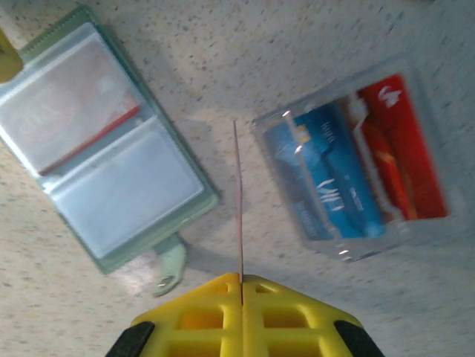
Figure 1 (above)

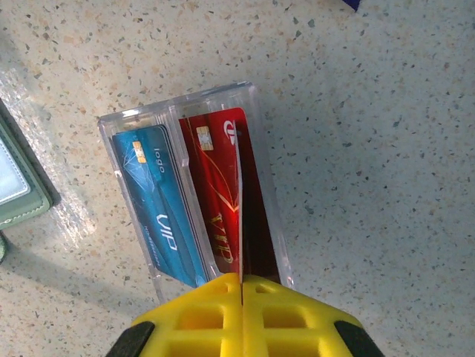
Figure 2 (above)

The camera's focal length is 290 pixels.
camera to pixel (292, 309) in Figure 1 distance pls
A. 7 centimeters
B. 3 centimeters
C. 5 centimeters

A.

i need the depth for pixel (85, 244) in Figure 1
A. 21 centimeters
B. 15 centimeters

A.

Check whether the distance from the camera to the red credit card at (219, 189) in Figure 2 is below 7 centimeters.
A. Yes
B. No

B.

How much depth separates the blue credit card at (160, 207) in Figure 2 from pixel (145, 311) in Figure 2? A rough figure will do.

5 centimeters

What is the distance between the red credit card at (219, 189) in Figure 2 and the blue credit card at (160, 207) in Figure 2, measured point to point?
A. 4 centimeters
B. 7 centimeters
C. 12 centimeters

A.

